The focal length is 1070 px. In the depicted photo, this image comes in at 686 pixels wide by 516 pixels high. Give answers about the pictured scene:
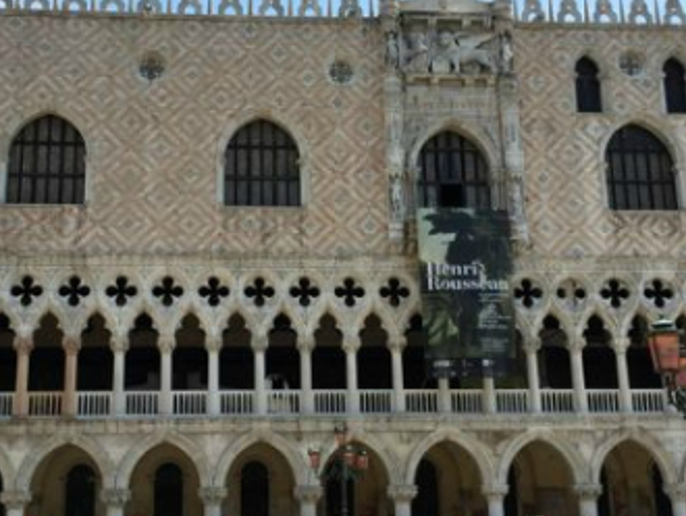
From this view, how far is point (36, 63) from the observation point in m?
24.4

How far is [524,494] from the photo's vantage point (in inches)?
1017

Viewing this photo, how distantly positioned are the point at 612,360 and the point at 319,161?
8.81 m

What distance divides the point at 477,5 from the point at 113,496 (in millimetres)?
14204

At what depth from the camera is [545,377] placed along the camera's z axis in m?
26.1

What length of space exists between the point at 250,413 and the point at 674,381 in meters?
14.2

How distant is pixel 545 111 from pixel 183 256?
363 inches

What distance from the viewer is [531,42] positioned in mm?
25962

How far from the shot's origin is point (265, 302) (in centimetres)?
2347

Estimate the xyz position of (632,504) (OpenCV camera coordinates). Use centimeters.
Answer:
(685, 582, 2570)

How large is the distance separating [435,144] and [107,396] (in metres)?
9.61

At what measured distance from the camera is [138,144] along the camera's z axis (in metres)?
24.1

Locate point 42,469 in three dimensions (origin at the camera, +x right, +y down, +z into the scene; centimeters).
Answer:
(-672, 472, 2379)

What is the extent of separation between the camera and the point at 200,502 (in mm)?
24362

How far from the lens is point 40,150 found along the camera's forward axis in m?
24.1

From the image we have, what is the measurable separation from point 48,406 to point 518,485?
36.6 feet

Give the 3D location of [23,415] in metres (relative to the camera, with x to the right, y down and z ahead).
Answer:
(-6.63, 3.26, 22.07)

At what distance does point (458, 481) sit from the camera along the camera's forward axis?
1001 inches
